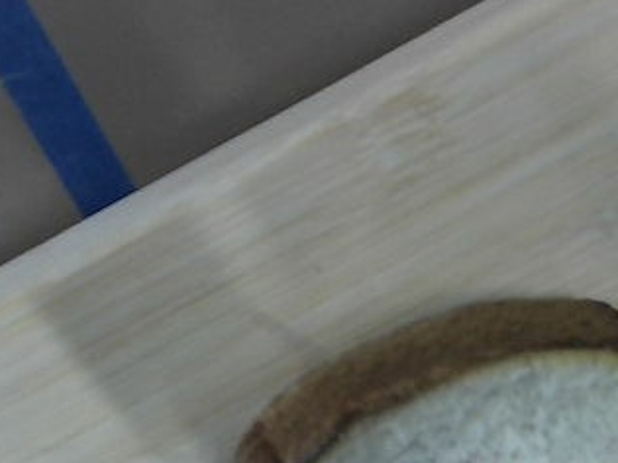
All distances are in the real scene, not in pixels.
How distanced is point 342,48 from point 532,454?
0.070 m

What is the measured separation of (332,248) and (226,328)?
21 mm

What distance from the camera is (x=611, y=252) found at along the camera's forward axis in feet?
0.506

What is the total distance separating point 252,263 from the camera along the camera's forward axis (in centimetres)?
14.1

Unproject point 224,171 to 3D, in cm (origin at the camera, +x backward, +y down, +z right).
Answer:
(-13.7, -0.9, -1.3)

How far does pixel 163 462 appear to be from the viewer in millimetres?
147

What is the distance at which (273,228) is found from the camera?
140 millimetres

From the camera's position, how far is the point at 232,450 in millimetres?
149

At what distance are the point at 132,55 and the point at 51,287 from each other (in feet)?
0.126

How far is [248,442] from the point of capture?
5.86 inches

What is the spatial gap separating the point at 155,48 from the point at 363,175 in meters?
0.038

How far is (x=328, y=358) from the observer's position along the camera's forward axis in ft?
0.486

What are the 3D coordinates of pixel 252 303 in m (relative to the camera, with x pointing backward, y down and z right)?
(-0.142, 0.011, -0.009)

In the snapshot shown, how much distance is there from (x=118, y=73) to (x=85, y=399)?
52 millimetres

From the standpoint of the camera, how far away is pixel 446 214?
14.5 cm

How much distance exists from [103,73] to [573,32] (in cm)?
7.2

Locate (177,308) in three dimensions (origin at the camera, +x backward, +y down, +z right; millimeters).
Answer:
(-140, 12, -20)

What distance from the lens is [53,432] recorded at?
14.1 cm
